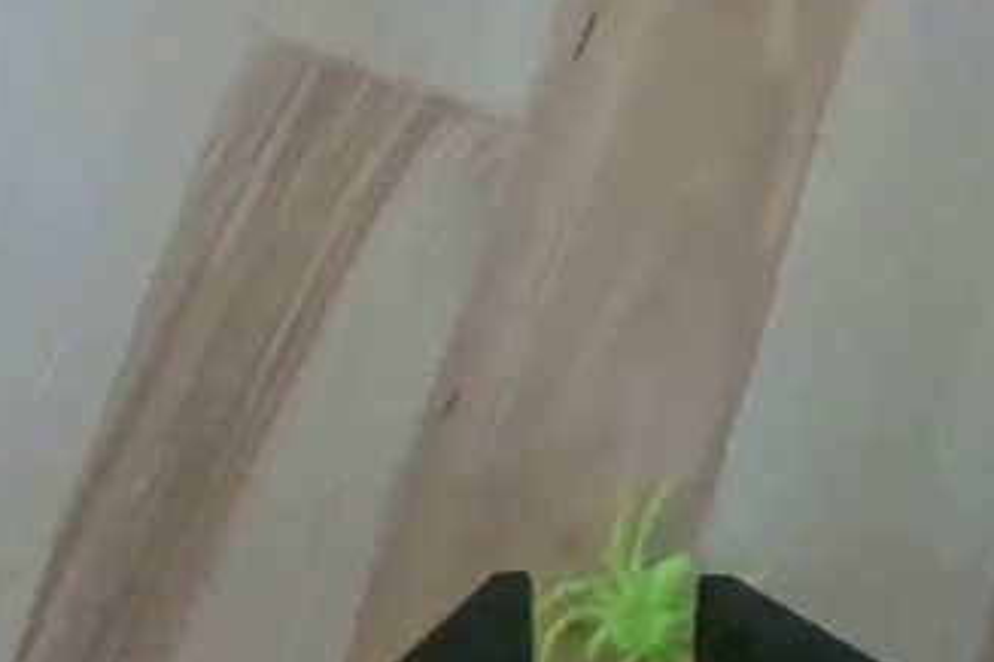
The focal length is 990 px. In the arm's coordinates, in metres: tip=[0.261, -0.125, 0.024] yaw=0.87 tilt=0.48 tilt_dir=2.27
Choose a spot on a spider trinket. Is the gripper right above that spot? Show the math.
Spider trinket: at (624, 630)
Spot straight below the gripper: (581, 608)
Offset right in the image: about 0.006 m
Offset up in the image: about -0.003 m
Image right, in the arm's axes = (cos(yaw), sin(yaw)) = (cos(0.87), sin(0.87)) = (0.645, 0.764)
Image up, in the arm's axes = (-sin(yaw), cos(yaw)) = (-0.764, 0.645)
Move = offset right * image right + offset up * image up = 0.006 * (0.645, 0.764) + (-0.003) * (-0.764, 0.645) = (0.006, 0.003) m
Goal = tip + move = (0.261, -0.125) + (0.006, 0.003) = (0.267, -0.122) m
Length of the move = sqrt(0.006^2 + 0.003^2) = 0.007 m
Lined up (within 0.02 m)? 0.007 < 0.02, so yes
